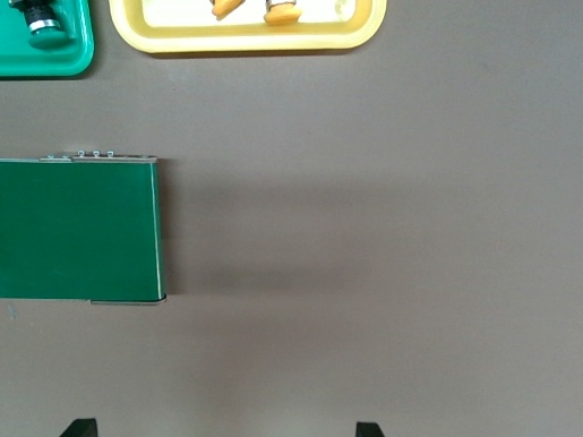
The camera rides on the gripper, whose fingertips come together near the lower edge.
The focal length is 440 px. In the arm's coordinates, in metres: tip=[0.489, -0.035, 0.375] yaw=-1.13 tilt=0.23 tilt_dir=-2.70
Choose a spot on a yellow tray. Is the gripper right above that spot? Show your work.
Yellow tray: pixel (152, 25)
Going straight down, the gripper lands at: (247, 215)
Gap right in the picture: about -0.093 m
Gap up in the picture: about 0.199 m
Picture right, in the arm's axes = (cos(yaw), sin(yaw)) = (cos(-1.13), sin(-1.13)) = (0.427, -0.904)
Picture up, in the arm's axes = (-sin(yaw), cos(yaw)) = (0.904, 0.427)
Move = gap right * picture right + gap up * picture up = -0.093 * (0.427, -0.904) + 0.199 * (0.904, 0.427) = (0.140, 0.169) m
New position = tip + move = (0.489, -0.035) + (0.140, 0.169) = (0.629, 0.134) m
Length of the move = sqrt(0.140^2 + 0.169^2) = 0.219 m
Lined up (within 0.02 m)? 0.219 >= 0.02, so no
